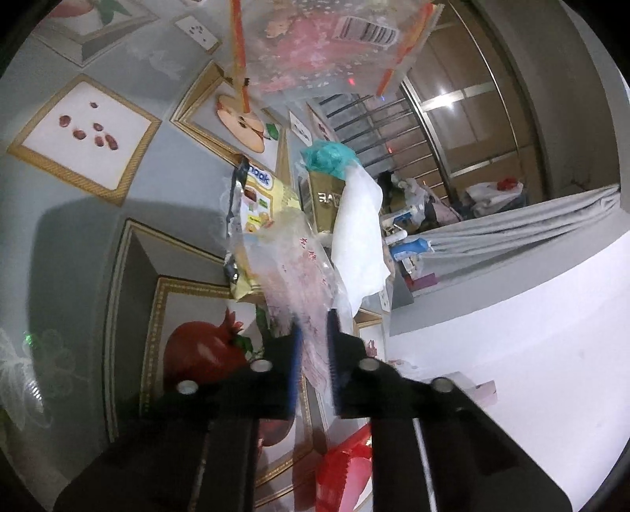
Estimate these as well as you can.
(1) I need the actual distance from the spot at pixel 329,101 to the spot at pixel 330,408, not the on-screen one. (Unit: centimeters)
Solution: Roughly 244.8 cm.
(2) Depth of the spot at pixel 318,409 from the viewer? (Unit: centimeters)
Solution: 14.1 cm from the camera.
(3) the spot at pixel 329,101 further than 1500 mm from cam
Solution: Yes
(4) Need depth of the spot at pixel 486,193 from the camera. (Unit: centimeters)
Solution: Roughly 168.1 cm from the viewpoint.
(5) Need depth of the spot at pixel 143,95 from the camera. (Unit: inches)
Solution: Estimated at 3.6 in.
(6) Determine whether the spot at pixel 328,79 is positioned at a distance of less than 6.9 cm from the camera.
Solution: No
